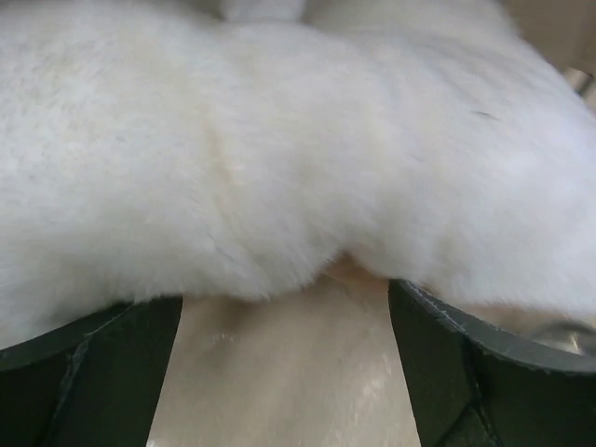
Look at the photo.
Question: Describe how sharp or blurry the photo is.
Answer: Quite blurry and out of focus

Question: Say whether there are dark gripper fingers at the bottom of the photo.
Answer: Yes, two dark gripper fingers reach in from the bottom.

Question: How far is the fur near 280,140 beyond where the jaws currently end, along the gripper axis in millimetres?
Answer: 6 millimeters ahead.

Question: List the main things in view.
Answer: White fluffy material, two dark gripper fingers, a pale tan surface, a shiny metallic object

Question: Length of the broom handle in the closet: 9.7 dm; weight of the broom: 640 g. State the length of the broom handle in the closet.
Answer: The broom handle in the closet is 9.7 dm long.

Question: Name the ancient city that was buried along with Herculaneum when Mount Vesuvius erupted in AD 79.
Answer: Pompeii was buried along with Herculaneum in that eruption.

